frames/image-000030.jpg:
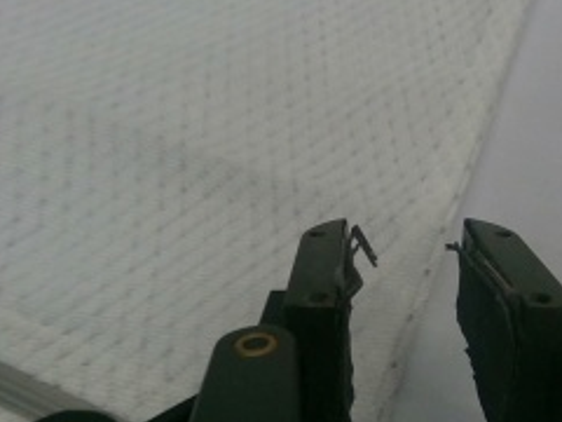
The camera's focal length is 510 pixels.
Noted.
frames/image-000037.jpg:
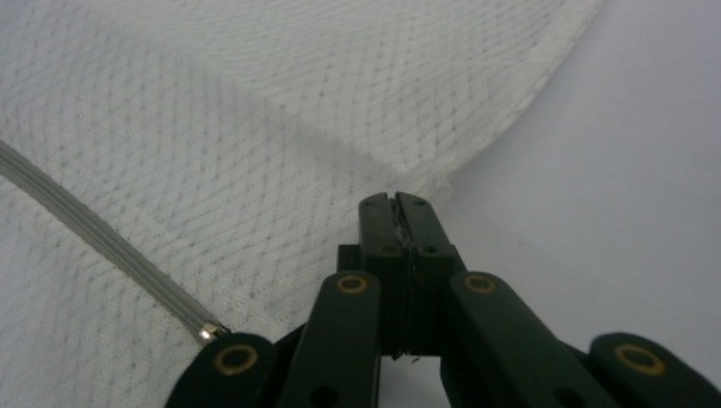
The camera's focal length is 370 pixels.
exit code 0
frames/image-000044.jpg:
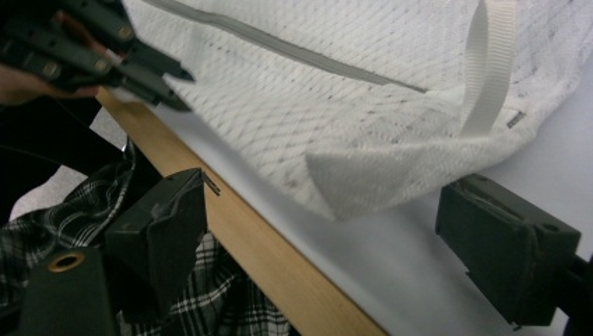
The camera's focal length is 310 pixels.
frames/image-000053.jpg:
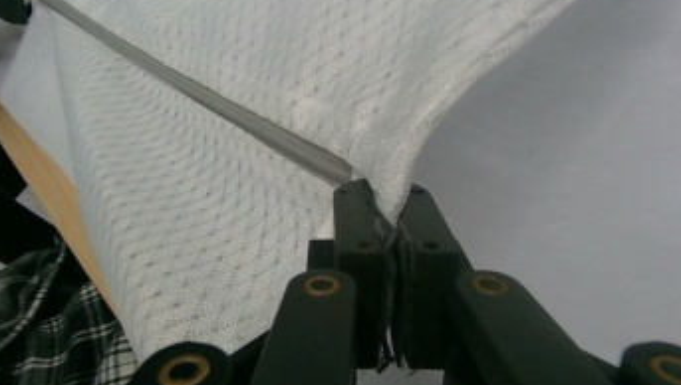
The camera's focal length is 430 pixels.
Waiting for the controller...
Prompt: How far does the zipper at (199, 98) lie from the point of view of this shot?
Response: The zipper at (199, 98) sits 220 millimetres from the camera.

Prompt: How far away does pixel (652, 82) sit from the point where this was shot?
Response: The range from the camera to pixel (652, 82) is 149 millimetres.

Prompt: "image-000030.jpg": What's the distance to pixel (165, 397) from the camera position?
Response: The depth of pixel (165, 397) is 137 millimetres.

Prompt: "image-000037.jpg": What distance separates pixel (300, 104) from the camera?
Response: Pixel (300, 104) has a depth from the camera of 164 millimetres.

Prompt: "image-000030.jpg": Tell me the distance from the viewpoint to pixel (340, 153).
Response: The camera is separated from pixel (340, 153) by 173 millimetres.

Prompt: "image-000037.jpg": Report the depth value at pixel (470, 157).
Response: The distance from the camera to pixel (470, 157) is 149 millimetres.

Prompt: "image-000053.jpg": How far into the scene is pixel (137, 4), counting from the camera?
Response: Looking through the camera, pixel (137, 4) is about 273 millimetres away.

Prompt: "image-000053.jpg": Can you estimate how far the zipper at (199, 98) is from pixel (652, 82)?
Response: The estimated distance from the zipper at (199, 98) to pixel (652, 82) is 194 millimetres.

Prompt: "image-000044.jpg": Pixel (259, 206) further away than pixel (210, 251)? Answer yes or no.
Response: No

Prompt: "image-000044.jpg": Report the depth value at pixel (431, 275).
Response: Along the camera's viewing axis, pixel (431, 275) is 129 millimetres out.

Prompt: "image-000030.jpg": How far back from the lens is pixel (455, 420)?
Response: From where the picture was taken, pixel (455, 420) is about 133 millimetres away.

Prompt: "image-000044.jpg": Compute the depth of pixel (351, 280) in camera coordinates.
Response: Seen from the camera, pixel (351, 280) lies at a depth of 142 millimetres.

